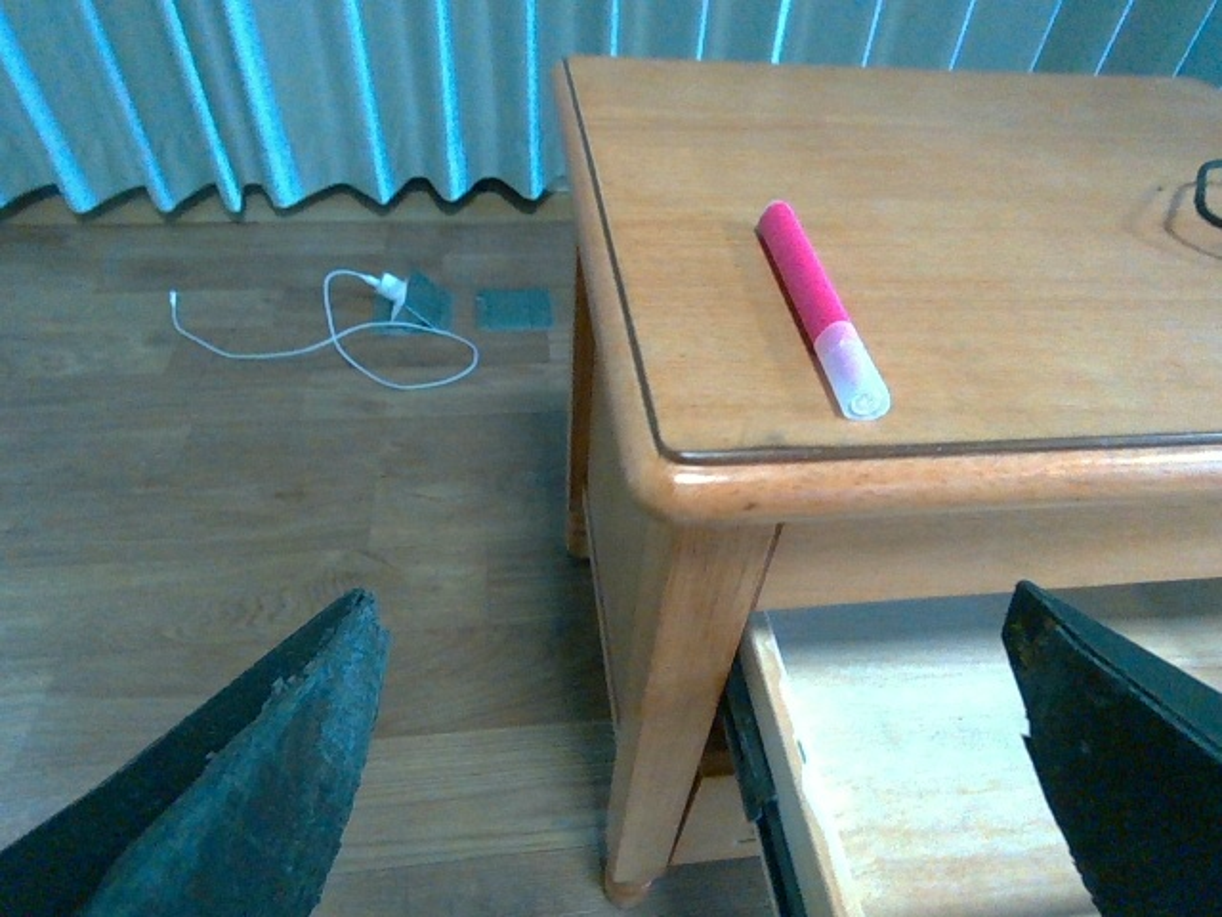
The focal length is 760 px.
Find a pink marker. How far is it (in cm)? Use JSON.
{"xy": [863, 396], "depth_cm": 26.1}
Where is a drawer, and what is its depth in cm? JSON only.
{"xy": [905, 810], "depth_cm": 36.3}
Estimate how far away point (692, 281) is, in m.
0.324
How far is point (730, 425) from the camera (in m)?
0.254
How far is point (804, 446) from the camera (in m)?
0.249
